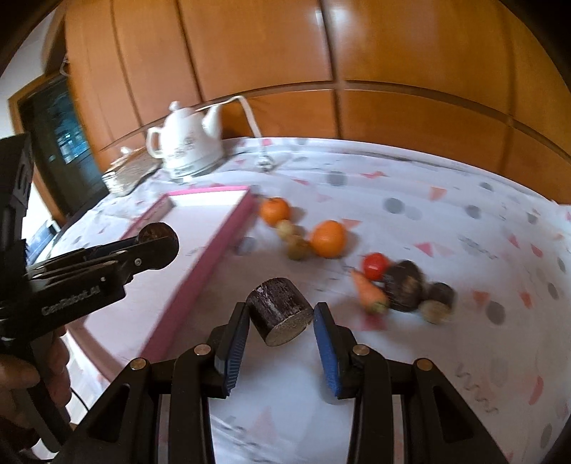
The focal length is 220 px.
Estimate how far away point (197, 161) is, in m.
0.444
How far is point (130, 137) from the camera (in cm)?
72.8
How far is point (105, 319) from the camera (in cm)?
20.7
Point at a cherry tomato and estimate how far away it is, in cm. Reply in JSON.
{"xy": [375, 263], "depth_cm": 19.4}
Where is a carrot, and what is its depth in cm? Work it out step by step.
Position in the image: (373, 300)
Edges: (359, 301), (374, 284)
Apparent size = sqrt((374 - 359)**2 + (301 - 284)**2) = 23 px
True size ~ 1.9 cm
Distance = focal length * true size / apparent size = 220 * 1.9 / 23 = 18.2 cm
